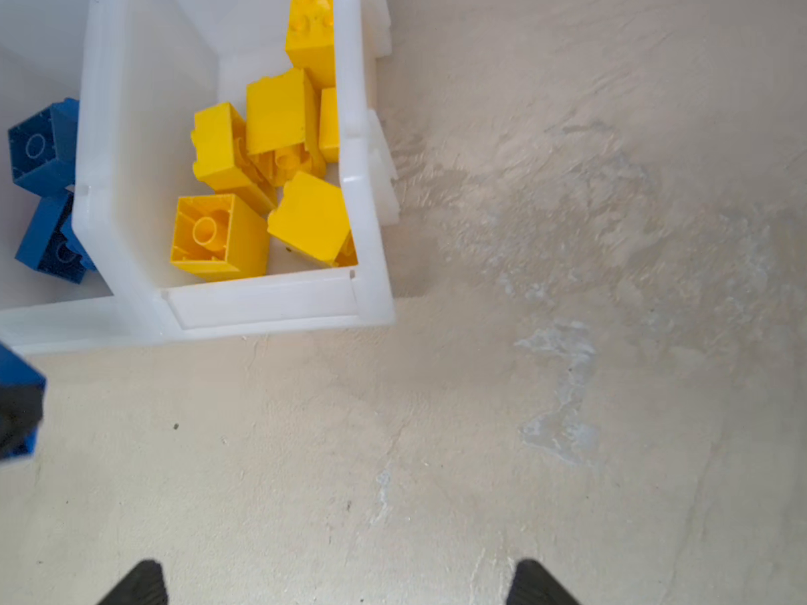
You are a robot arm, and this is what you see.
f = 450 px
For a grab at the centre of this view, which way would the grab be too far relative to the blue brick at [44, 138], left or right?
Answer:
right
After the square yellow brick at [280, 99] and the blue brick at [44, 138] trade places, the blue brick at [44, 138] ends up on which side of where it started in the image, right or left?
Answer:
right
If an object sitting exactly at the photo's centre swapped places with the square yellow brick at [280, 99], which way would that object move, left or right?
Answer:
left
